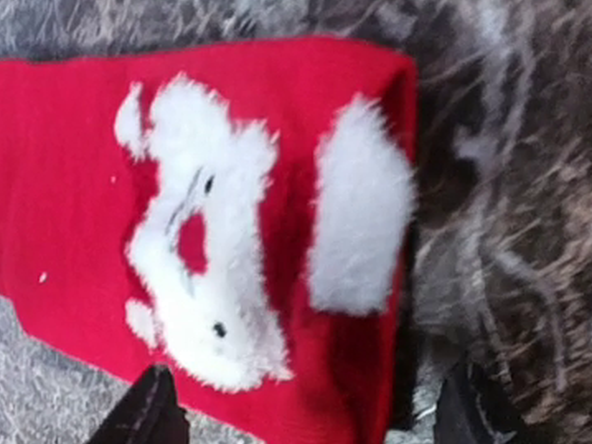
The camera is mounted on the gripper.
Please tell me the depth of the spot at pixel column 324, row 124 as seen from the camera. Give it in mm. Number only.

83

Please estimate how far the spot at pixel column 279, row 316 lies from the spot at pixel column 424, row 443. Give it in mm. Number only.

37

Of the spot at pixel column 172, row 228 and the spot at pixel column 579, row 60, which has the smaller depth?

spot at pixel column 579, row 60

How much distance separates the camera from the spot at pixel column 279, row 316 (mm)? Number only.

96

